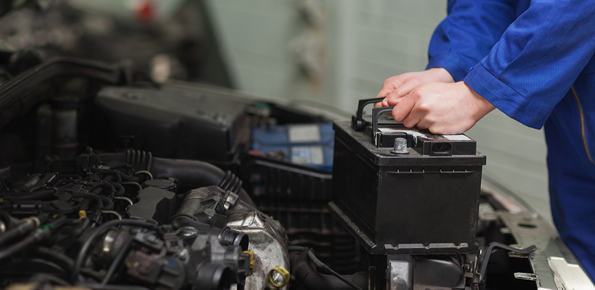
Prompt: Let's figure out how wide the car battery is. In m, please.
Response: 0.199 m

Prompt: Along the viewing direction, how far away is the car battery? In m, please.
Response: 0.954 m

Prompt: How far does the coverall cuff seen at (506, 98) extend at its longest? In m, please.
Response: 0.138 m

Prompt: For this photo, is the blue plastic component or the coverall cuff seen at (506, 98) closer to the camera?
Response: the coverall cuff

